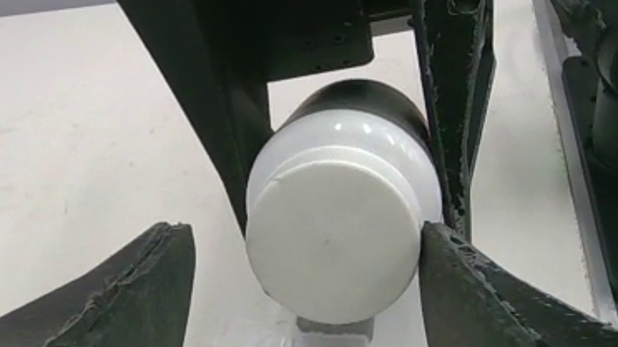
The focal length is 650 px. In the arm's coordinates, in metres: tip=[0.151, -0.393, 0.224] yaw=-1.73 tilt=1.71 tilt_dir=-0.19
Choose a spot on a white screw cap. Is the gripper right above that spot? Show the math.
White screw cap: at (331, 213)
Where the gripper would land: (303, 239)
Error right in the picture ≈ 0.008 m
Error up in the picture ≈ -0.002 m
Picture right, in the arm's axes = (cos(yaw), sin(yaw)) = (cos(-1.73), sin(-1.73)) = (-0.159, -0.987)
Picture up, in the arm's axes = (-sin(yaw), cos(yaw)) = (0.987, -0.159)
Move = error right × picture right + error up × picture up = 0.008 × (-0.159, -0.987) + (-0.002) × (0.987, -0.159) = (-0.003, -0.008) m
Goal = tip + move = (0.151, -0.393) + (-0.003, -0.008) = (0.148, -0.401) m
Length of the move = √((-0.003)² + (-0.008)²) = 0.009 m
Lined up (within 0.02 m)? 0.009 < 0.02, so yes
